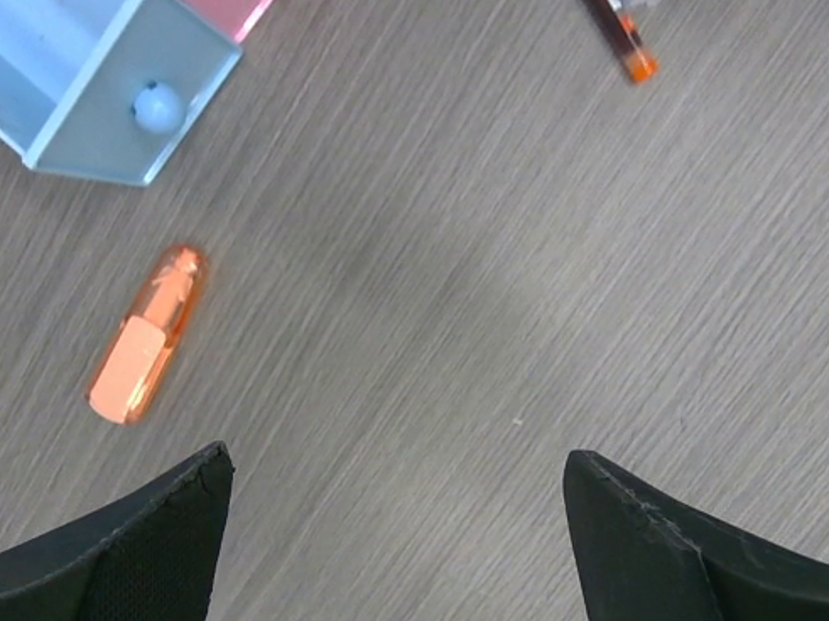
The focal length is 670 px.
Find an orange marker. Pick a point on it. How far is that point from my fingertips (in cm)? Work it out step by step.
Where the fingertips would meet: pixel (403, 454), depth ≈ 14.9 cm
Orange marker: pixel (130, 373), depth ≈ 29.1 cm
Ahead = object depth - fingertip depth = 29.1 - 14.9 = 14.2 cm
Right of the fingertips ≈ -12.4 cm
Down from the fingertips ≈ -1.8 cm
Total distance = √(ahead² + right² + down²) = √(14.2² + (-12.4)² + (-1.8)²) = 18.9 cm
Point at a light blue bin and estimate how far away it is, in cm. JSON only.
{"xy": [125, 44], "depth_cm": 21.3}
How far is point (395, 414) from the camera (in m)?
0.297
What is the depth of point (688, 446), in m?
0.289
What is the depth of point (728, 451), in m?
0.288
